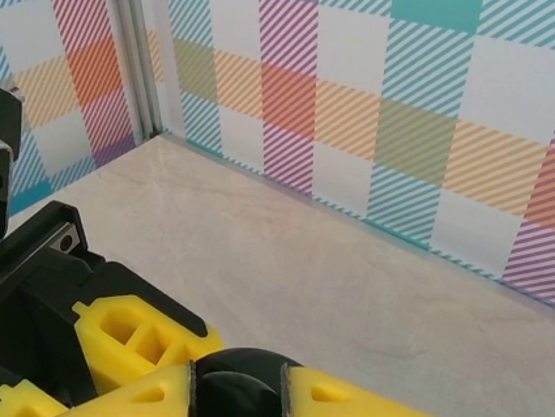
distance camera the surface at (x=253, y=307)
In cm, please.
56.1 cm
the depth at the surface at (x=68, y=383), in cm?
16.4 cm
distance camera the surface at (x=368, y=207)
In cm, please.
68.0 cm
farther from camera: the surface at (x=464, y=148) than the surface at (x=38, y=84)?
no
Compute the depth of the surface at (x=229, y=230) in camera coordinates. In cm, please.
66.3 cm
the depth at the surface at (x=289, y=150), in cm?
72.1 cm
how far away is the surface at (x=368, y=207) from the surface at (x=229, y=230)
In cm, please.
18.4 cm
